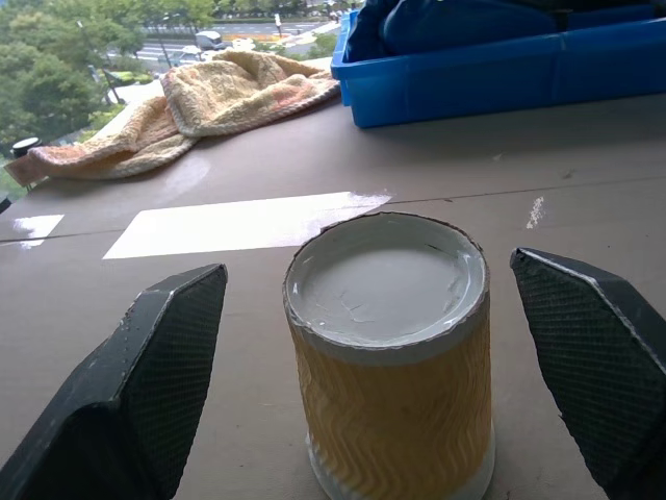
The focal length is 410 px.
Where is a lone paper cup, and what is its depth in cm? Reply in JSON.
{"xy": [387, 353], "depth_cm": 8.6}
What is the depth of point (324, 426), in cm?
11.2
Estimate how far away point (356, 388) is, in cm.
9.4
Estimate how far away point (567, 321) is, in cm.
7.8
